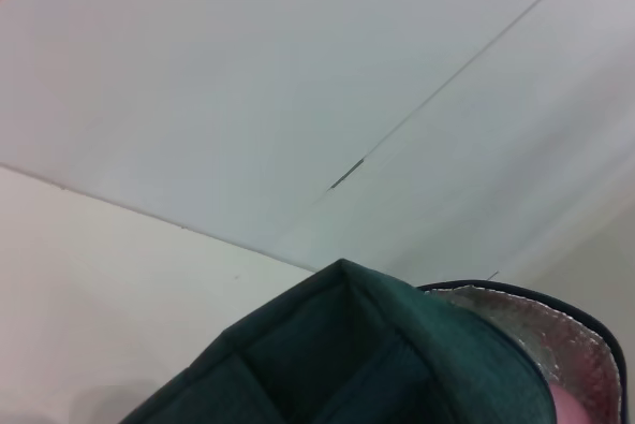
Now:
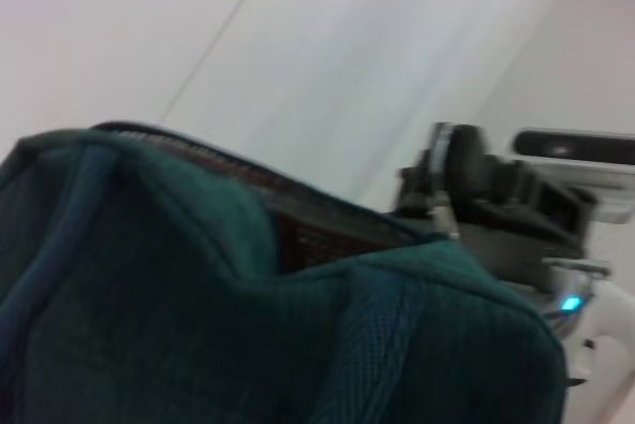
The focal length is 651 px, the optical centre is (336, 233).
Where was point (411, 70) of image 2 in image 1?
[630, 124]
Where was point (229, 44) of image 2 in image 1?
[462, 85]
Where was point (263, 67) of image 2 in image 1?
[486, 108]
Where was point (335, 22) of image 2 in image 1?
[571, 73]
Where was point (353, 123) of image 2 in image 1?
[552, 168]
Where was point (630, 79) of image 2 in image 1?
out of view
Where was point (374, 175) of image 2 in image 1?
[554, 217]
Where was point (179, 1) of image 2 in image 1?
[433, 44]
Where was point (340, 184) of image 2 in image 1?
[518, 221]
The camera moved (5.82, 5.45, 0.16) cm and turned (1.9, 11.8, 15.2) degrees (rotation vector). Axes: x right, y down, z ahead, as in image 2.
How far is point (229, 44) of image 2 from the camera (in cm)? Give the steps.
In image 1: (462, 85)
Lens distortion: small
Without the rotation = (462, 85) rotated by (-1.9, -11.8, -15.2) degrees = (288, 99)
Disparity in x = 288 − 229 = 59 px
Pixels from centre = 288 − 336 = -48 px
Depth = (focal length × move right − pixels from centre × move ahead) / disparity = (651 × 5.82 − (-48) × 0.16) / 59 = (3788.82 − (-7.68)) / 59 = 3796.5 / 59 = 64.3 cm
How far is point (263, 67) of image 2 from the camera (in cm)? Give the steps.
In image 1: (486, 108)
Lens distortion: small
Without the rotation = (486, 108) rotated by (-1.9, -11.8, -15.2) degrees = (316, 116)
Disparity in x = 316 − 263 = 53 px
Pixels from centre = 316 − 336 = -20 px
Depth = (focal length × move right − pixels from centre × move ahead) / disparity = (651 × 5.82 − (-20) × 0.16) / 53 = (3788.82 − (-3.2)) / 53 = 3792.02 / 53 = 71.5 cm
